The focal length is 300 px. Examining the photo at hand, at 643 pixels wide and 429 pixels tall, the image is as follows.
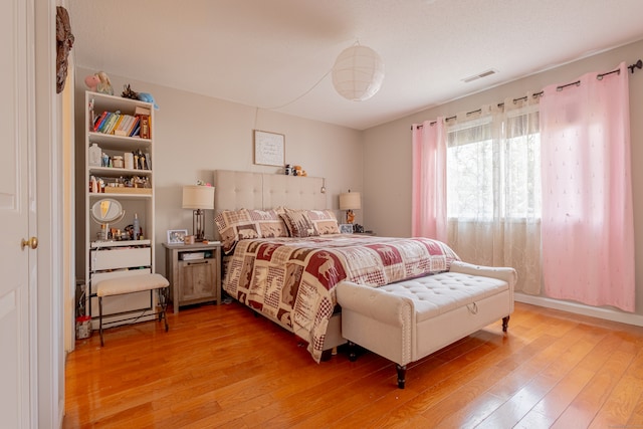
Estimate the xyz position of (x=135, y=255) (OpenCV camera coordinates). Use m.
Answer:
(-1.71, 0.38, 2.77)

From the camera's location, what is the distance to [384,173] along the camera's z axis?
4922 mm

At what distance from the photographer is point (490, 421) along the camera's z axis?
1428 mm

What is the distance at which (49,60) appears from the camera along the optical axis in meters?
1.15

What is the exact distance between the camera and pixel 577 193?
2840 millimetres

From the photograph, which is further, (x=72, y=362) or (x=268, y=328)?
(x=268, y=328)

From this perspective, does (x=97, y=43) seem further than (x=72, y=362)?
Yes

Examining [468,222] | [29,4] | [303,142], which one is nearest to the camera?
[29,4]

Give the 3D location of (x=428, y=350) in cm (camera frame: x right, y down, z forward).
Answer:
(64, 81, 179)

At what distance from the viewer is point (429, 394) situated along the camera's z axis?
64.8 inches

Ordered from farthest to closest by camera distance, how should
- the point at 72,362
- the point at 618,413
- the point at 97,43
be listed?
the point at 97,43, the point at 72,362, the point at 618,413

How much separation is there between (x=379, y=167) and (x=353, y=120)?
34.7 inches

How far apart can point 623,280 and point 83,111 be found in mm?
5116

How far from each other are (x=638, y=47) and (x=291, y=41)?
2960 millimetres

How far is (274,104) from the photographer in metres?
4.01

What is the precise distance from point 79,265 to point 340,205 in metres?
3.30

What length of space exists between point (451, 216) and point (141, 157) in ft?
11.9

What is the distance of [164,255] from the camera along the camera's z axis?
3.34m

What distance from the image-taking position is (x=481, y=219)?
11.8 ft

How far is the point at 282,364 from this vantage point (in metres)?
1.98

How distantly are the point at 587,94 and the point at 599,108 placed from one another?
0.17 metres

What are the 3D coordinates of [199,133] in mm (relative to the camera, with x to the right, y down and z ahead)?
(-1473, -982, 3643)

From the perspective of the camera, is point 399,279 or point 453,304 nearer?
point 453,304
